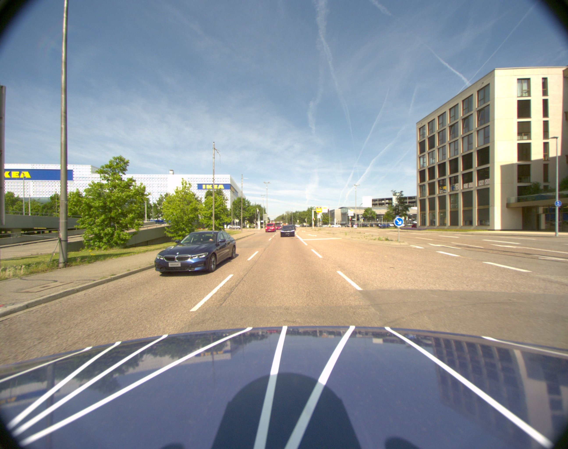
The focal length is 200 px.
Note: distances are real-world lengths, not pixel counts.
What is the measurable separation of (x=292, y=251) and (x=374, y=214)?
7214cm

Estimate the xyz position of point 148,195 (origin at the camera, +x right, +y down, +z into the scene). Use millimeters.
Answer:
(-10278, -2368, 15046)

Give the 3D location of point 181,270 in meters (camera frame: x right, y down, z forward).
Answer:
(-3.26, 1.37, 6.30)

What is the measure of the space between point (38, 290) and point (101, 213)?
11.0 meters

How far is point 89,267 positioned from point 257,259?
6.90 m

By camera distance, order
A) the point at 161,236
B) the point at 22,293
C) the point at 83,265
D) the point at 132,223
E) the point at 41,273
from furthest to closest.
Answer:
the point at 161,236, the point at 132,223, the point at 83,265, the point at 41,273, the point at 22,293

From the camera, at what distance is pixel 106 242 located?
45.4 ft

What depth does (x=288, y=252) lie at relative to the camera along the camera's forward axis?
13957mm

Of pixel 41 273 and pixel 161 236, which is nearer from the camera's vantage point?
pixel 41 273

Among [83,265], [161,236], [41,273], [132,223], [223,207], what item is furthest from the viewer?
[223,207]

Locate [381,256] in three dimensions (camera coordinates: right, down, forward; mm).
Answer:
(5115, 1566, 10627)

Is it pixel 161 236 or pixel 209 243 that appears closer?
pixel 209 243

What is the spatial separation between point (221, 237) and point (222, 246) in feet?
2.38

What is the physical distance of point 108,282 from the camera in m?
6.16

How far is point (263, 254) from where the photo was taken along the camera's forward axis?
1189 cm

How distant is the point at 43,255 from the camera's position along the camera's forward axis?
41.4 ft

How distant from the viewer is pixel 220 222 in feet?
126

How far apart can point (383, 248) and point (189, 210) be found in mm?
21719

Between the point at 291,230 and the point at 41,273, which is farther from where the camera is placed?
the point at 291,230

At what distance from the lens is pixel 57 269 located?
286 inches

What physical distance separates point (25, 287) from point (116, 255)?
6.71 m

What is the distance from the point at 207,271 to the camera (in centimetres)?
662

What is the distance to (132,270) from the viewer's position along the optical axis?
773cm
